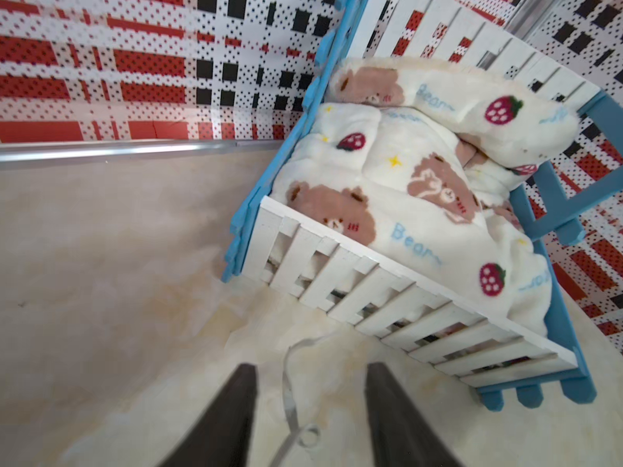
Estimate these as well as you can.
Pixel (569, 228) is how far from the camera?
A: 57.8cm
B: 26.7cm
B
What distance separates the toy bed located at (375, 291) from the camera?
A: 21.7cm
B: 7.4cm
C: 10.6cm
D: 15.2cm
A
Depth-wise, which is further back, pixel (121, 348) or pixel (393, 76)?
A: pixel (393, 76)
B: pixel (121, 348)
A
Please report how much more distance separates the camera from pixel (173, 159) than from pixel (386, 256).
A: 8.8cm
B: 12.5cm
A
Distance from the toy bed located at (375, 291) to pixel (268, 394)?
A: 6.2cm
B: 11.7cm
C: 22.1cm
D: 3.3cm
B
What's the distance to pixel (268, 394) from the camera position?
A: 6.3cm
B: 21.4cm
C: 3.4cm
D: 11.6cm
B
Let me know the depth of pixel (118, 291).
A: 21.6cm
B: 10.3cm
A
